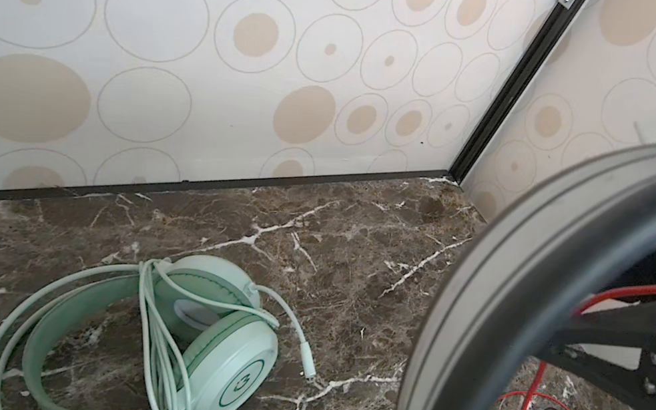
est. distance pixel <45, 70> to the mint-green headphones @ <213, 355> (centimeters): 33.8
pixel <278, 258> → pixel <466, 212> length (centimeters): 42.8
depth of pixel <45, 70> (centimeters): 52.6
the mint-green headphones @ <213, 355> camera depth (centimeters): 41.3
pixel <466, 212> farther than pixel <350, 386> by (centimeters): 33.9
depth to pixel <199, 242> (centimeters): 60.9
pixel <372, 101> depth (centimeters): 75.7
